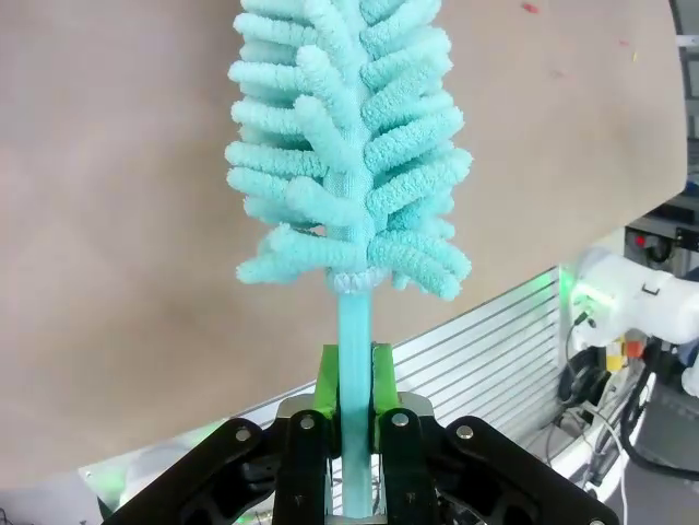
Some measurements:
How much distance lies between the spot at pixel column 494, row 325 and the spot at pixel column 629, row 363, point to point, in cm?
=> ~42.9 cm
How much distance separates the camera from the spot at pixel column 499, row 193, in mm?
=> ~366 mm
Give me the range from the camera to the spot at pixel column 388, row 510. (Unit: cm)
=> ~7.7 cm
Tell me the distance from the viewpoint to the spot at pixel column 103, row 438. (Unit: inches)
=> ~10.9 in
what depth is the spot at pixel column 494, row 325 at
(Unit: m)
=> ~0.614 m
